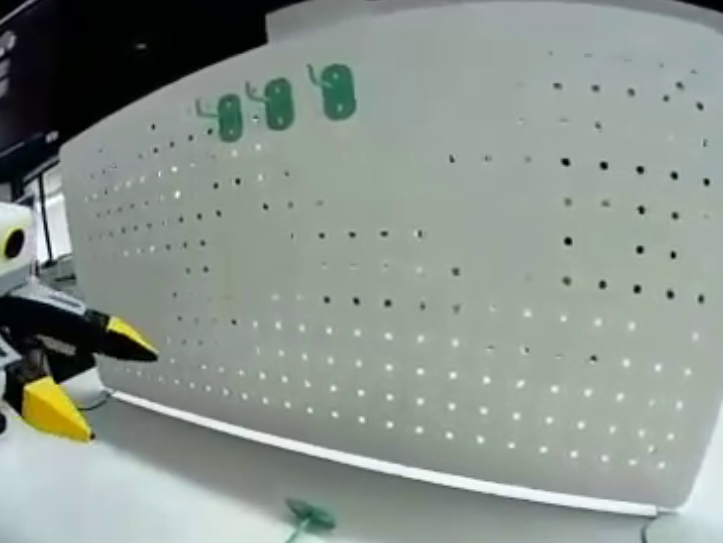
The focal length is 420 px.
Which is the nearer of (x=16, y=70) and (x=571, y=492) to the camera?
(x=571, y=492)

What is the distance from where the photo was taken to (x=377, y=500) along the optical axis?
0.303 m

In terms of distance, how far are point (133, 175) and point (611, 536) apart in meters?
0.560

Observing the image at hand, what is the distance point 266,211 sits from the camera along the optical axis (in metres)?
0.342

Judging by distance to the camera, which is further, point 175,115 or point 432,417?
point 175,115

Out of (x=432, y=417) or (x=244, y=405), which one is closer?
(x=432, y=417)

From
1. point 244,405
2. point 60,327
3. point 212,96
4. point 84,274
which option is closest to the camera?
point 60,327

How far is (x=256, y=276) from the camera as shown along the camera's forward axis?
0.359 meters

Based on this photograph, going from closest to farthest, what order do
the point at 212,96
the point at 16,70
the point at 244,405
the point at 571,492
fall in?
the point at 571,492 < the point at 212,96 < the point at 244,405 < the point at 16,70

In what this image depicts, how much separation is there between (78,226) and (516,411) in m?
0.547

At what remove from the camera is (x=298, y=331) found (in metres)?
0.352

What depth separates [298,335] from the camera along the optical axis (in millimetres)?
352

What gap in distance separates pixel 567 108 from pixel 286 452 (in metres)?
0.379

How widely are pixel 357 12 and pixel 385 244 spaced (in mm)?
2983

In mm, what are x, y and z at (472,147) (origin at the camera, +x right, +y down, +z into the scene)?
(75, -85, 269)

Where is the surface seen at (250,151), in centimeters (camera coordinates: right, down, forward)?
(-8.9, -10.4, 33.7)

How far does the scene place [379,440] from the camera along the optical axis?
0.339 m

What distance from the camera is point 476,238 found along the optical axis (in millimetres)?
280

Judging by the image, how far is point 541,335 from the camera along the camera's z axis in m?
0.271

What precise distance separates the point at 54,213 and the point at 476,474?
6095 millimetres

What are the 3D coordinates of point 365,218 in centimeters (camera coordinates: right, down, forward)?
(0.4, -3.9, 31.0)

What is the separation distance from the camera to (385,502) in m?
0.299

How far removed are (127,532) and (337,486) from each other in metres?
0.185
